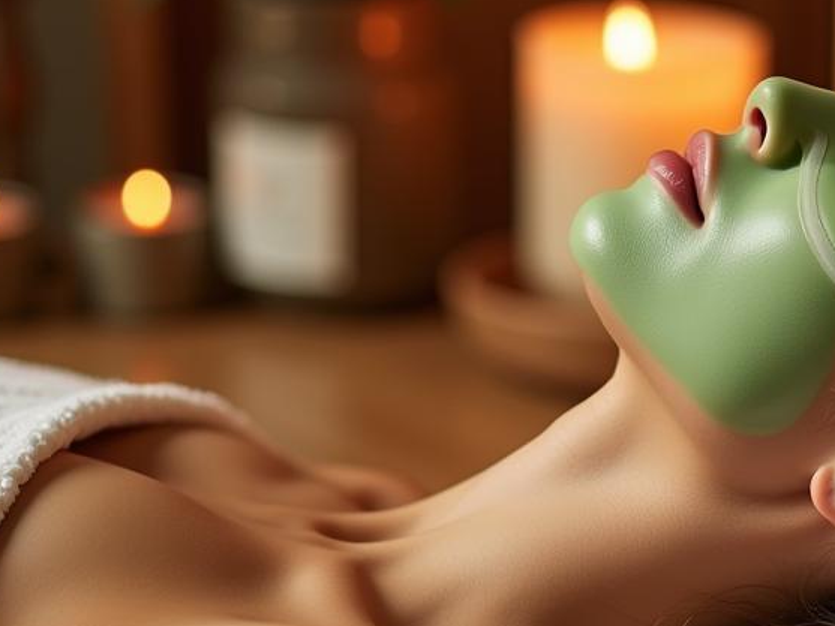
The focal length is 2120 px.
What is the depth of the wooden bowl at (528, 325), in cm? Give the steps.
Edge pixels: (447, 261), (607, 380)
Actual size ≈ 13.3 cm
Apparent size = √((607 - 447)² + (380 - 261)²) = 199 px
Depth = focal length × actual size / apparent size = 2120 × 13.3 / 199 = 141.7 cm
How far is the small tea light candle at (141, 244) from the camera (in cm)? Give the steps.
Edge pixels: (141, 169), (141, 319)
Actual size ≈ 11.1 cm
Apparent size = 319 - 169 = 150 px
Depth = focal length × actual size / apparent size = 2120 × 11.1 / 150 = 156.9 cm
